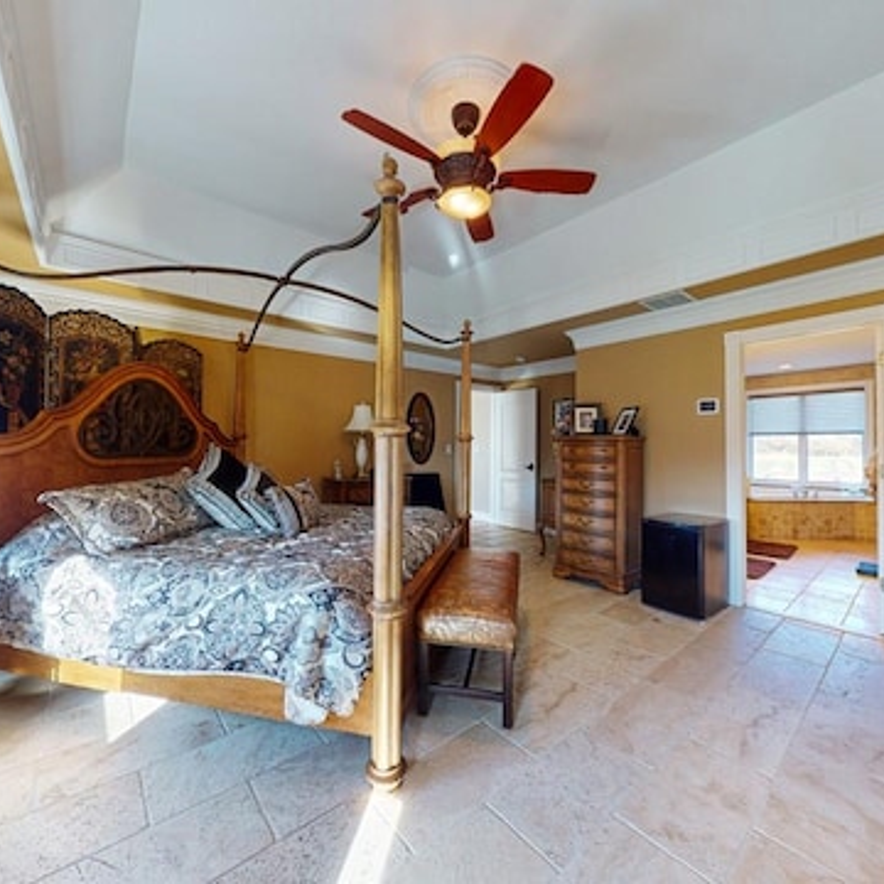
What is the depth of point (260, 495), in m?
2.72
